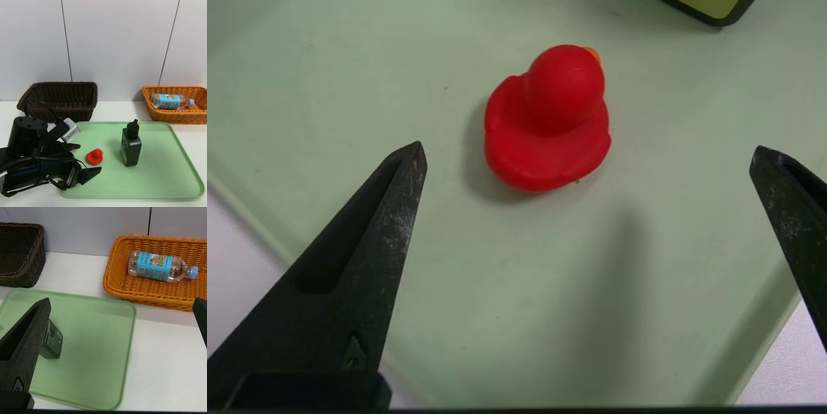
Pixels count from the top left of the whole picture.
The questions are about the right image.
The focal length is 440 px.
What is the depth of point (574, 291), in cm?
15.4
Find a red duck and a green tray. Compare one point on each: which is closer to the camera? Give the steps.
Red duck: at (548, 120), depth ≈ 14.3 cm
Green tray: at (257, 63), depth ≈ 16.9 cm
Compare the depths: 14.3 < 16.9
Answer: red duck
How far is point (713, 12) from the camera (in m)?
0.184
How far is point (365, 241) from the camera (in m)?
0.082
